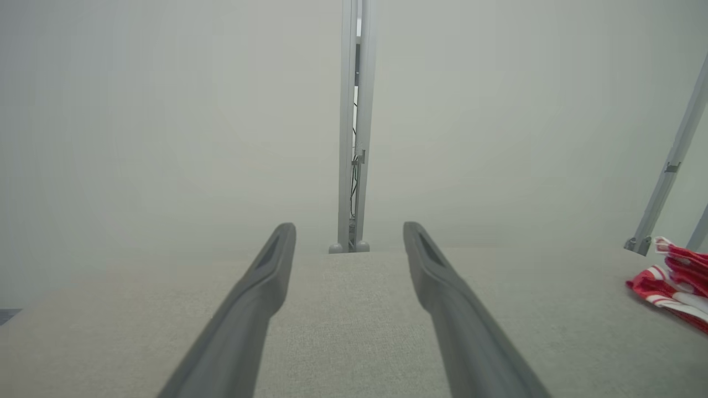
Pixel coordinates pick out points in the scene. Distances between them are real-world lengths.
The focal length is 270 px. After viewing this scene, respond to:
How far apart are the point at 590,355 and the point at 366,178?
50.7 cm

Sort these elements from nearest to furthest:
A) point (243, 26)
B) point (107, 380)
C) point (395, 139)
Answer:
point (107, 380), point (243, 26), point (395, 139)

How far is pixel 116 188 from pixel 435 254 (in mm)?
760

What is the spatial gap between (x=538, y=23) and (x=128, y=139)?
93.5 centimetres

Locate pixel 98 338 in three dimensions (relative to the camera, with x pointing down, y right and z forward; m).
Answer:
(0.153, -0.266, 0.273)

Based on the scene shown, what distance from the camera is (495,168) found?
2.316ft

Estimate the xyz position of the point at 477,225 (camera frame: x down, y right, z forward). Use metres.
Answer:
(0.092, 0.348, 0.758)

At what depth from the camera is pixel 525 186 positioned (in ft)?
2.397

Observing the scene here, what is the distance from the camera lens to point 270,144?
60.8cm

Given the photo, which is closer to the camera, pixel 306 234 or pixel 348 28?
pixel 348 28

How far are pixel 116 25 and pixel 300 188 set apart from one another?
1.531 feet

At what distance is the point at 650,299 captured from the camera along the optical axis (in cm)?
33.0

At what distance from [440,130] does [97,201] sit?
81.4cm

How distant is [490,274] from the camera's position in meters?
0.399

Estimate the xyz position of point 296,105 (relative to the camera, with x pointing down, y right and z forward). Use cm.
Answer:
(-18.8, -11.9, 58.8)

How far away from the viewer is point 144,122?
559 millimetres

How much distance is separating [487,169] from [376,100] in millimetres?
340

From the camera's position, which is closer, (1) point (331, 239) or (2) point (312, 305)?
(2) point (312, 305)

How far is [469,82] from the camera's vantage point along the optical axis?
0.627 metres

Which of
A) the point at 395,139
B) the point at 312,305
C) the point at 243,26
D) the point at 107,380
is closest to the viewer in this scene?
the point at 107,380

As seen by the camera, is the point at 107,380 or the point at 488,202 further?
the point at 488,202

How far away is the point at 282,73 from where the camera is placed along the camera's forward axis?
563 mm

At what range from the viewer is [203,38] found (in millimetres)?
517
